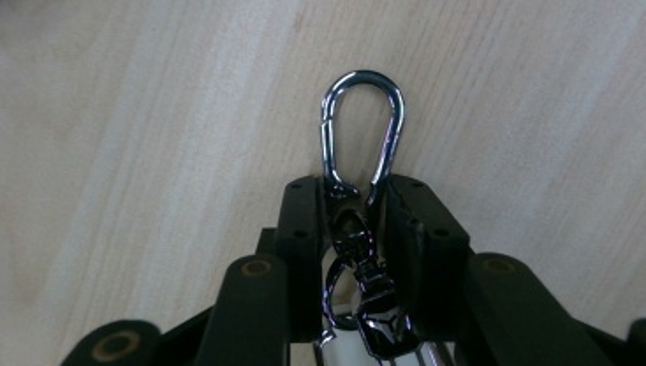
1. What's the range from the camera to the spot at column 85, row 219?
11.5 cm
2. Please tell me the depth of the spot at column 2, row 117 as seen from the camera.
10.8 cm
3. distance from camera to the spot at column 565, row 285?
11.2 cm
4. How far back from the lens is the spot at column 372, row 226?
9.1 cm
